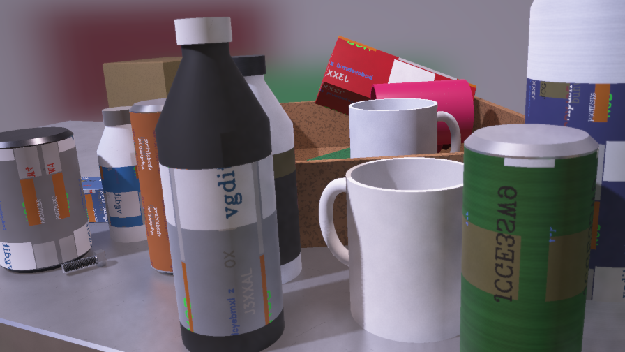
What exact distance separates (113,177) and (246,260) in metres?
0.24

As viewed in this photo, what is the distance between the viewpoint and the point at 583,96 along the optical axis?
0.26 m

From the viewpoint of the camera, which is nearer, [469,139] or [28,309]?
[469,139]

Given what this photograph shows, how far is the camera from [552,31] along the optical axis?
0.26 meters

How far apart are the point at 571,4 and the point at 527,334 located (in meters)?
0.15

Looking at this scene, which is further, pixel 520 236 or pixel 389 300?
pixel 389 300

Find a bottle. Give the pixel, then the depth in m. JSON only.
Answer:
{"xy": [121, 177], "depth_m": 0.486}

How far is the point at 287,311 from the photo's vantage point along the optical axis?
36.4 cm

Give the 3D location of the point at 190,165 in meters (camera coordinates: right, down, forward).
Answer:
(-0.064, -0.005, 0.285)

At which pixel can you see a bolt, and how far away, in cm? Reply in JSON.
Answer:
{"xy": [86, 262], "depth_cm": 44.4}

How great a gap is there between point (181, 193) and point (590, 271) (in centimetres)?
21.5

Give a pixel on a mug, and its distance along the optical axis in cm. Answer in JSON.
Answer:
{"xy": [401, 246], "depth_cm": 30.6}

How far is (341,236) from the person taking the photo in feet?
1.53

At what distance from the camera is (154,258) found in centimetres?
42.7

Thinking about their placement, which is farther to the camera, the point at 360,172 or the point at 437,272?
the point at 360,172

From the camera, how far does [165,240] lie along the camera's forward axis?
41.7cm

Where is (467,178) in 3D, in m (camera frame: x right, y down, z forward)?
(0.066, 0.001, 0.231)

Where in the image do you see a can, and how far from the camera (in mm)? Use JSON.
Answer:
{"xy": [41, 200], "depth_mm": 433}

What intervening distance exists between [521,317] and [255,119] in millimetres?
163

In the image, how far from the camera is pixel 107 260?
451mm

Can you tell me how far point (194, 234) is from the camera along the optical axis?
0.29 metres
